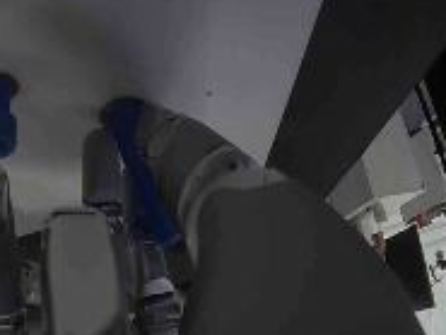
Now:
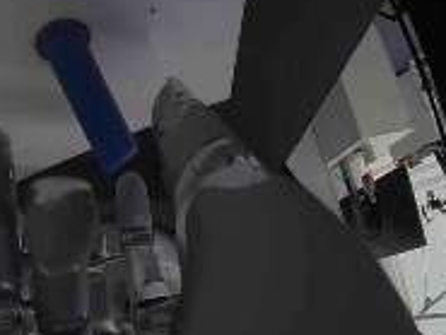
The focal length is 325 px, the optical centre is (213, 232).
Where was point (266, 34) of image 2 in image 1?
[304, 117]
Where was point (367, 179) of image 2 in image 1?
[377, 238]
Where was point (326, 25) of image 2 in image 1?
[358, 109]
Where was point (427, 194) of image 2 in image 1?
[436, 254]
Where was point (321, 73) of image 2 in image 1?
[348, 149]
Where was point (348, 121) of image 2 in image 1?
[361, 182]
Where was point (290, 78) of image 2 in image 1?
[319, 153]
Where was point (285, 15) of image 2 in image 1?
[323, 101]
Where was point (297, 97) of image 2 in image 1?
[323, 170]
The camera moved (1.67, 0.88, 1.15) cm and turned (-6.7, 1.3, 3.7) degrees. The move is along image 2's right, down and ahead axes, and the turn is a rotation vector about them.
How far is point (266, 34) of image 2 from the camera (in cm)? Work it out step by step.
In image 1: (304, 117)
Lens distortion: too large to triangulate
Depth by eye ≈ 17.4 cm
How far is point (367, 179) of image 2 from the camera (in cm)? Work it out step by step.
In image 1: (377, 238)
Lens distortion: too large to triangulate
Depth by eye ≈ 157.5 cm
